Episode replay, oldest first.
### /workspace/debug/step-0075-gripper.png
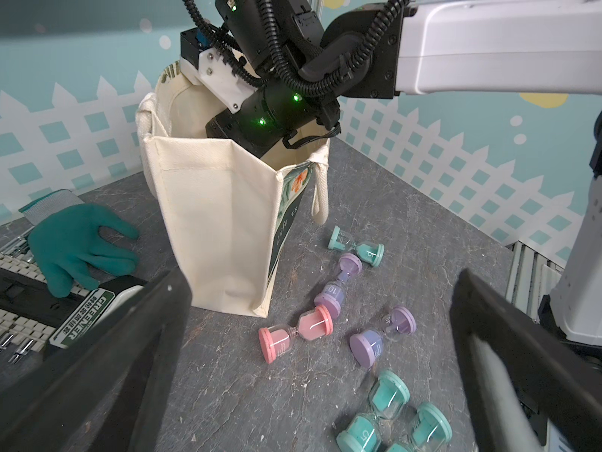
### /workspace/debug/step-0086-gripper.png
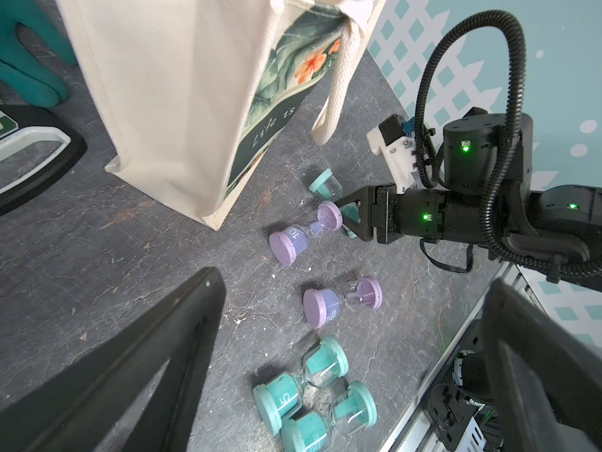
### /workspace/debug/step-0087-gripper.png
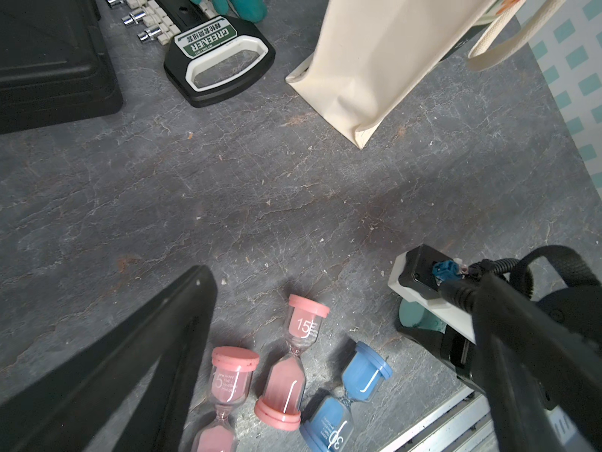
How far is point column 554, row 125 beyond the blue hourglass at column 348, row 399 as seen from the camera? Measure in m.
0.220 m
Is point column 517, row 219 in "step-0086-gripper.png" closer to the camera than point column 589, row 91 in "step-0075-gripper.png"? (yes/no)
no
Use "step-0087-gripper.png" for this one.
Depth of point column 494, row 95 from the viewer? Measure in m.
0.451 m
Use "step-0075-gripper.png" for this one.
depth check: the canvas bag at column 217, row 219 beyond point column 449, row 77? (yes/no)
yes
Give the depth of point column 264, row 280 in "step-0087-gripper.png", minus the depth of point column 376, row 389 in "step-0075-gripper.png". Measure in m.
-0.061 m
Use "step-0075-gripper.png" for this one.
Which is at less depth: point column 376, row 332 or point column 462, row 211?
point column 376, row 332
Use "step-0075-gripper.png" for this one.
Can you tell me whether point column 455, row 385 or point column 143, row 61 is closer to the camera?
point column 455, row 385
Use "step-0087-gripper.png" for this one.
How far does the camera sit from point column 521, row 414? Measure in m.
0.068 m
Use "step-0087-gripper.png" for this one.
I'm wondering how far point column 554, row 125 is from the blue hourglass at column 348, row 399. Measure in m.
0.642 m
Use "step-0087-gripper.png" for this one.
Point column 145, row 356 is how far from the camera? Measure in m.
0.066 m
